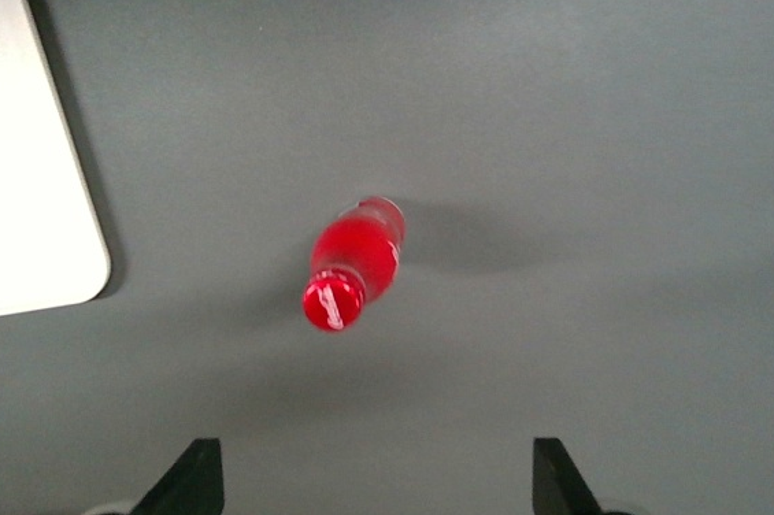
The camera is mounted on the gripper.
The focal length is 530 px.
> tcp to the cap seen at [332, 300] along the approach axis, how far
Something like 8.1 centimetres.
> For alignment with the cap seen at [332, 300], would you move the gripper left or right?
Left, I think.
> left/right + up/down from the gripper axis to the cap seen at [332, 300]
It's 2.2 centimetres left and 2.8 centimetres up.
